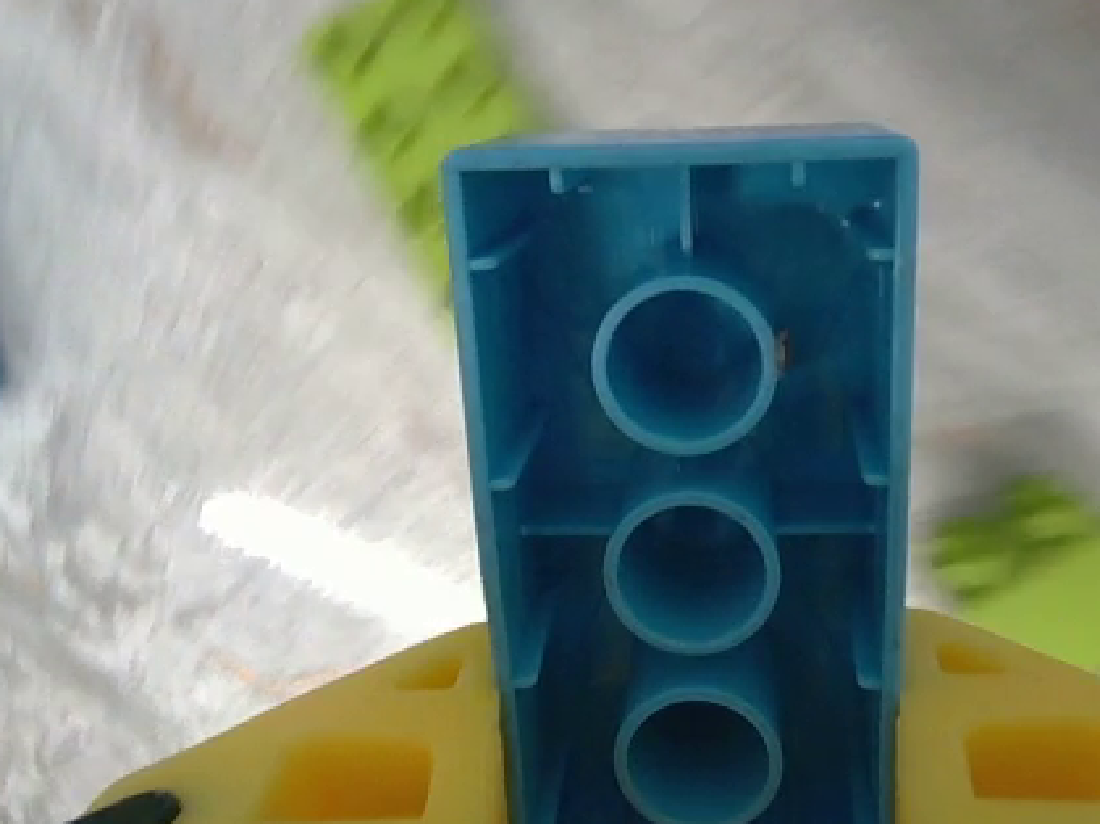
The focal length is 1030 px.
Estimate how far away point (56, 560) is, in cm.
19.8
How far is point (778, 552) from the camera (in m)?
0.080
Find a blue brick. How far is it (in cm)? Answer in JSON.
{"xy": [683, 305], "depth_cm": 7.9}
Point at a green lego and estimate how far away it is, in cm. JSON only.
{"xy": [413, 69], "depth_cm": 18.4}
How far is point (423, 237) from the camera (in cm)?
18.5
